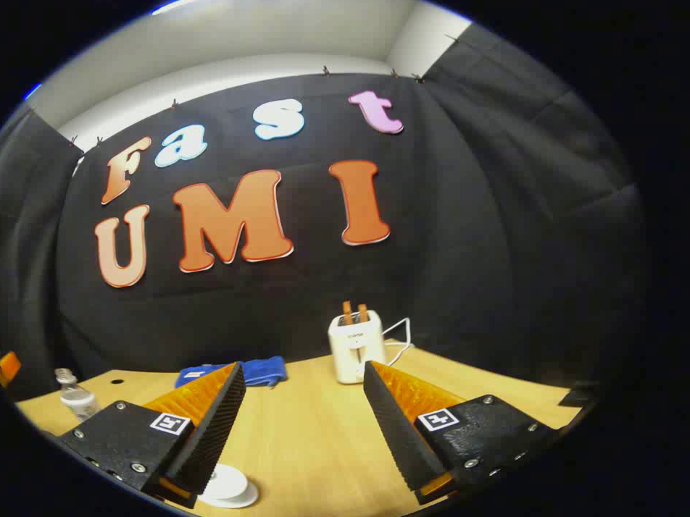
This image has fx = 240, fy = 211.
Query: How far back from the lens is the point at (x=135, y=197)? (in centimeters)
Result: Looks like 54.8 cm.
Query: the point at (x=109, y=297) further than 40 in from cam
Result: no
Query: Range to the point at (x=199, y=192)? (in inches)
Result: Somewhere near 23.7 in.
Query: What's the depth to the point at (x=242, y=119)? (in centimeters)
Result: Close to 65.9 cm.
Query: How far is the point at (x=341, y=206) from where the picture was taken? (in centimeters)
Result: Approximately 71.6 cm.
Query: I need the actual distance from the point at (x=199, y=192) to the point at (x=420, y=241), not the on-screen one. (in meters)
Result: Approximately 0.767 m.
